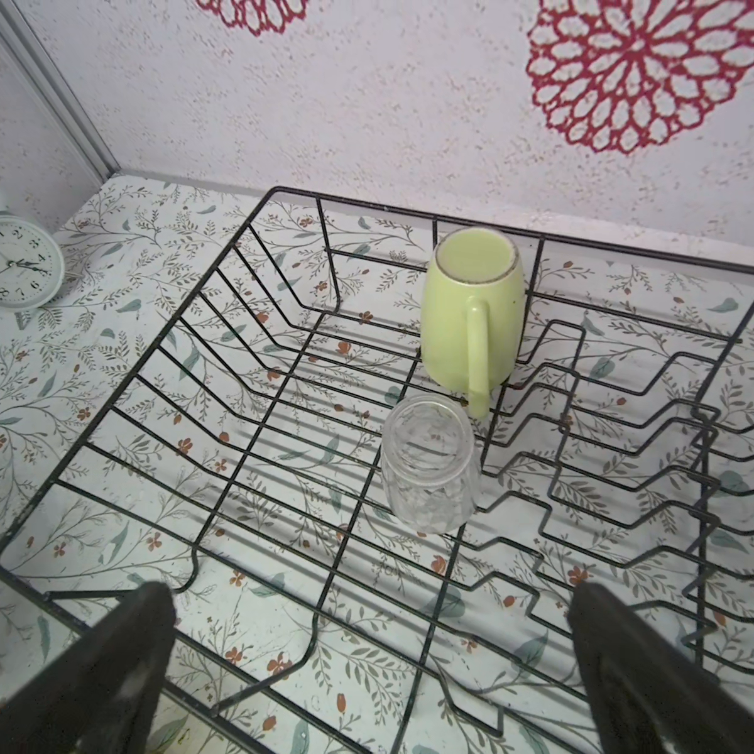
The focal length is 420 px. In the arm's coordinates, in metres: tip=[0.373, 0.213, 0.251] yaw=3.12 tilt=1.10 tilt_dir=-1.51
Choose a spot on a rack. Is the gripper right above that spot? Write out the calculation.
Rack: at (707, 477)
Spot straight below the gripper: (433, 667)
Error right in the image ≈ 0.214 m
Error up in the image ≈ 0.112 m
Image right, in the arm's axes = (cos(yaw), sin(yaw)) = (cos(3.12), sin(3.12)) = (-1.000, 0.022)
Image up, in the arm's axes = (-sin(yaw), cos(yaw)) = (-0.022, -1.000)
Move = error right · image right + error up · image up = 0.214 · (-1.000, 0.022) + 0.112 · (-0.022, -1.000) = (-0.216, -0.107) m
New position = tip + move = (0.373, 0.213) + (-0.216, -0.107) = (0.157, 0.106) m
Length of the move = √((-0.216)² + (-0.107)²) = 0.241 m
Lined up (within 0.02 m)? 0.241 ≥ 0.02, so no
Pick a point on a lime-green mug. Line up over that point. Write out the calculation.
Lime-green mug: at (472, 305)
Spot straight below the gripper: (433, 667)
Error right in the image ≈ 0.047 m
Error up in the image ≈ 0.184 m
Image right, in the arm's axes = (cos(yaw), sin(yaw)) = (cos(3.12), sin(3.12)) = (-1.000, 0.022)
Image up, in the arm's axes = (-sin(yaw), cos(yaw)) = (-0.022, -1.000)
Move = error right · image right + error up · image up = 0.047 · (-1.000, 0.022) + 0.184 · (-0.022, -1.000) = (-0.051, -0.183) m
New position = tip + move = (0.373, 0.213) + (-0.051, -0.183) = (0.322, 0.030) m
Length of the move = √((-0.051)² + (-0.183)²) = 0.190 m
Lined up to begin with (within 0.02 m)? 0.190 ≥ 0.02, so no
